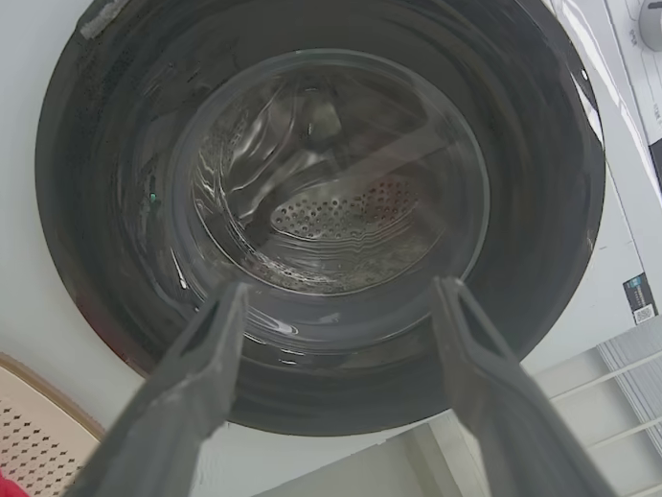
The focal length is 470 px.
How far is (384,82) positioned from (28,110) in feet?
1.00

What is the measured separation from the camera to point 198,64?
15.05 inches

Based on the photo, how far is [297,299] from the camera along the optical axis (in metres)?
0.55

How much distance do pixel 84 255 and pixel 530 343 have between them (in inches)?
17.28

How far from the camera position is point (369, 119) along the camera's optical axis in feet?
1.45

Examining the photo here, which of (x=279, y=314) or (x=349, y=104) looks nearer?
(x=349, y=104)

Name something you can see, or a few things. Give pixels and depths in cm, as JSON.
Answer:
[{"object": "door", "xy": [323, 182], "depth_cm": 48.7}]

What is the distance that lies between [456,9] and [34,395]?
0.54m

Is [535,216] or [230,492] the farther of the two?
[230,492]

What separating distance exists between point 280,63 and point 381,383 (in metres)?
0.34

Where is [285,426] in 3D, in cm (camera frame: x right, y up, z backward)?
(-5.2, -20.1, -52.3)

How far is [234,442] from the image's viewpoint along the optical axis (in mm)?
598

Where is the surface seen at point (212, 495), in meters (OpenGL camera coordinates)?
(-0.170, -0.353, -0.659)

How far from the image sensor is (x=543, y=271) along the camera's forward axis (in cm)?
43.3

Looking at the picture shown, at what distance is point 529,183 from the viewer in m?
0.40

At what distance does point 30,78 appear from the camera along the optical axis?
396 millimetres

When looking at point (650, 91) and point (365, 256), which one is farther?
point (365, 256)

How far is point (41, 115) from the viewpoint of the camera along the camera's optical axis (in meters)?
0.38
